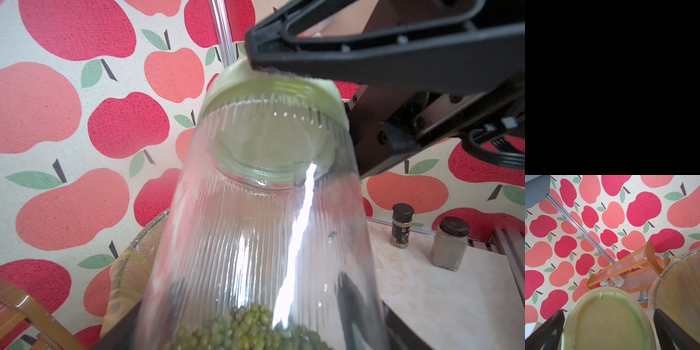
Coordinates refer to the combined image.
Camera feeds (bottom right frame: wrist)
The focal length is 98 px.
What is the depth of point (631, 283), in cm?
58.7
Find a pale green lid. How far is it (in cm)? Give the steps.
Position in the image: (608, 323)
Edges: (566, 318), (648, 318)
Size in the image = 648 - 566 = 82 px
Real size ≈ 7.4 cm
Depth = focal length * real size / size in the image = 98 * 7.4 / 82 = 8.8 cm
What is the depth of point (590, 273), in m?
0.852
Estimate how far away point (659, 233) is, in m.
0.531
